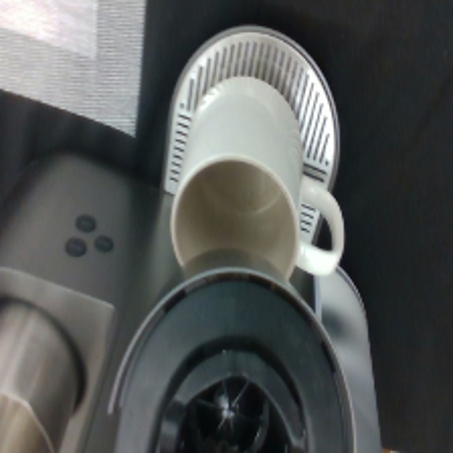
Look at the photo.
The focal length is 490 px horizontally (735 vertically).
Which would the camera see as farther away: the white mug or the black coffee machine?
the white mug
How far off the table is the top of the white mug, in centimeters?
11.0 cm
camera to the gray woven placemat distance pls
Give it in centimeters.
44.8 cm
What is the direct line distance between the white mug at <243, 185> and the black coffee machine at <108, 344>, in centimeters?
15.2 cm
